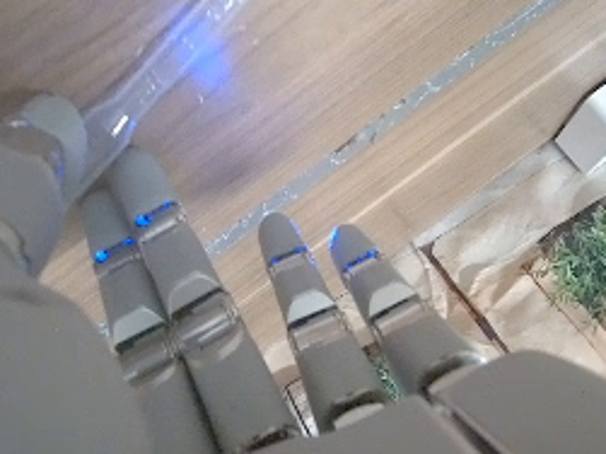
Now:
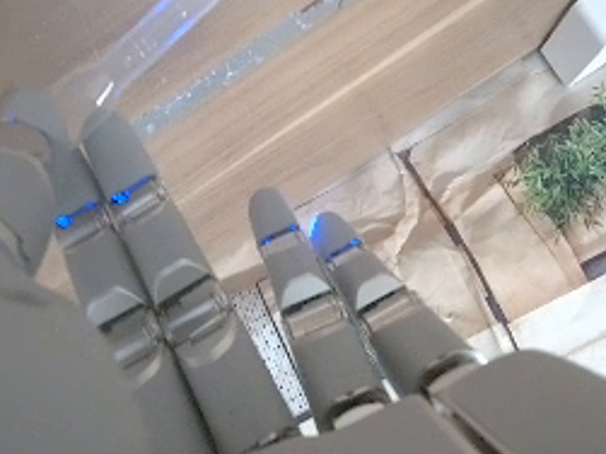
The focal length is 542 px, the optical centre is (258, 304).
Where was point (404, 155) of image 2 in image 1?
[427, 249]
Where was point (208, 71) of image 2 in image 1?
[246, 214]
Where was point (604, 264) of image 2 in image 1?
out of view
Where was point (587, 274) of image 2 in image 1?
out of view
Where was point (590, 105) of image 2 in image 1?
out of view
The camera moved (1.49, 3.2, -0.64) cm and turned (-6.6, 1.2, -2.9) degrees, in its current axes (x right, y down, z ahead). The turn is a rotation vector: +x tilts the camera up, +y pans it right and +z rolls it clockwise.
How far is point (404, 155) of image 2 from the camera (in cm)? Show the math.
Match in image 1: (427, 249)
Lens distortion: small, but non-square pixels can throw off triangulation
Estimated depth ≈ 51.4 cm
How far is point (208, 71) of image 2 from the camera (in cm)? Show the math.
Match in image 1: (246, 214)
Lens distortion: small, but non-square pixels can throw off triangulation
Estimated depth ≈ 24.6 cm
